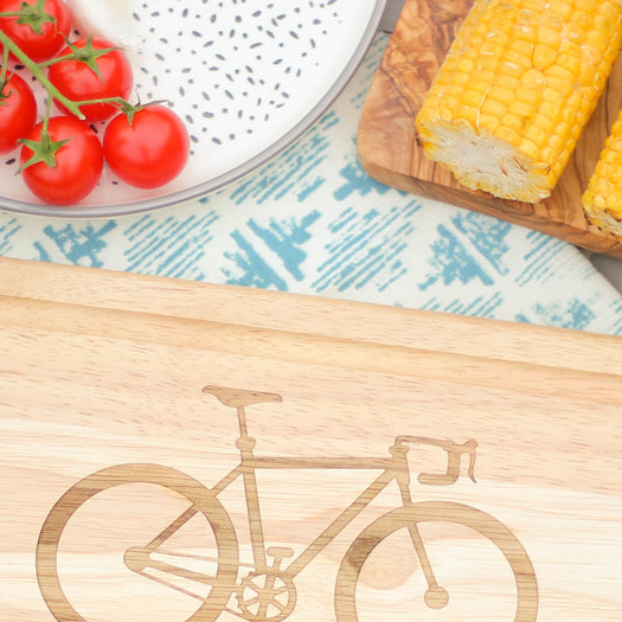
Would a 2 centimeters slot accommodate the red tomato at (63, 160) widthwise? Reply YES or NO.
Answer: NO
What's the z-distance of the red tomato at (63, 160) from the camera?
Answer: approximately 68.1 centimeters
